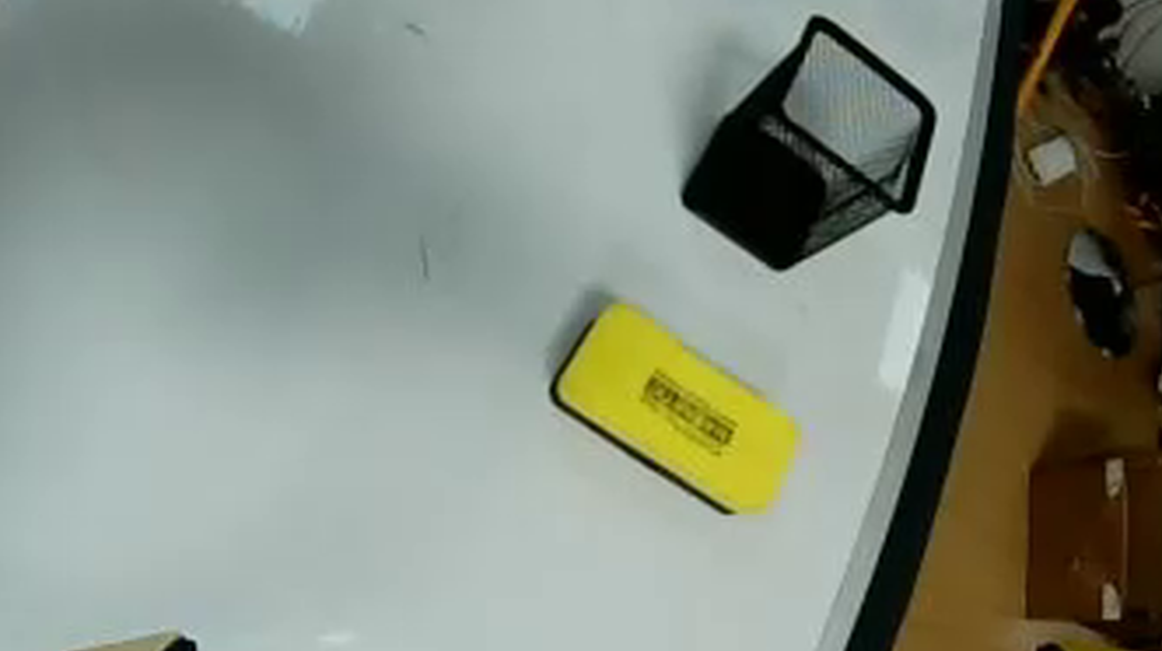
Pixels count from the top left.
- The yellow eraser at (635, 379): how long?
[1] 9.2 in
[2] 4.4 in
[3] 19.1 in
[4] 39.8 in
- 2
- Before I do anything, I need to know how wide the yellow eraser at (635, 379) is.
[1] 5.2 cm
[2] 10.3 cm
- 1
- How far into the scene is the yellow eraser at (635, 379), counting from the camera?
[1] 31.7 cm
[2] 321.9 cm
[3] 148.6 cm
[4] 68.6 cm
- 1
